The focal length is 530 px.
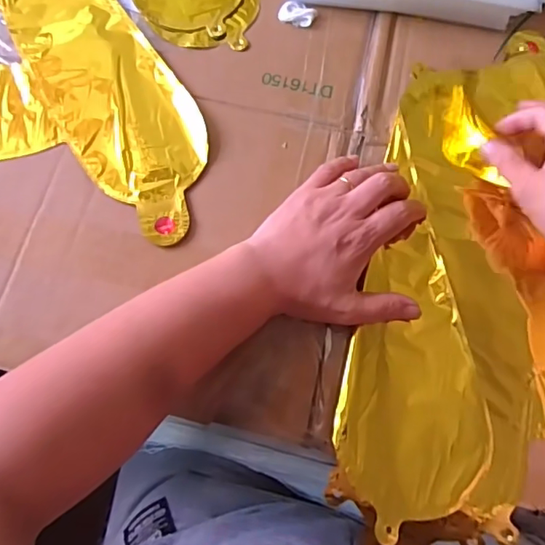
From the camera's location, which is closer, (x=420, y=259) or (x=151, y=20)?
(x=420, y=259)

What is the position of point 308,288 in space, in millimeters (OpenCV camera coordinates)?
(25, 8, 372)

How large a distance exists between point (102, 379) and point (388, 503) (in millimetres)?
204

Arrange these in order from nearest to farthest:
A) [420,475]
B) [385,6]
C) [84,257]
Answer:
[420,475] → [84,257] → [385,6]

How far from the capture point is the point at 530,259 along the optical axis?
16.98 inches

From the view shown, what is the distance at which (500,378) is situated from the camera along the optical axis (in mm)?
392

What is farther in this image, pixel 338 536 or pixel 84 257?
pixel 338 536

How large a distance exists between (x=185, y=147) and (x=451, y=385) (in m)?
0.274

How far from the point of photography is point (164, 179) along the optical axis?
435 millimetres

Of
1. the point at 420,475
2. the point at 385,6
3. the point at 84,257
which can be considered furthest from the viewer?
the point at 385,6

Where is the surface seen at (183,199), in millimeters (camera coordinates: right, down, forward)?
(-73, -61, 429)

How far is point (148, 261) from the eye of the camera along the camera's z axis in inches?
16.56

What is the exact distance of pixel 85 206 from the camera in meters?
0.433

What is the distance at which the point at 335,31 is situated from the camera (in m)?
0.473

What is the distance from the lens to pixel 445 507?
1.237 feet

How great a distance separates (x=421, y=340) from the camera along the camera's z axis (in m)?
0.402

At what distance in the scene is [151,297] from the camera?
1.128 ft

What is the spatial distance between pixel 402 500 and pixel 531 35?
1.319 feet

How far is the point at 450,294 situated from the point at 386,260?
0.052m

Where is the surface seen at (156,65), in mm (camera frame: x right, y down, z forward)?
(-105, -188, 457)

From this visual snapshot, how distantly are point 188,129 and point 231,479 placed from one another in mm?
353

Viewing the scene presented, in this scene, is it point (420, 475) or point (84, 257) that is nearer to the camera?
point (420, 475)

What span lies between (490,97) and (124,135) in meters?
0.314
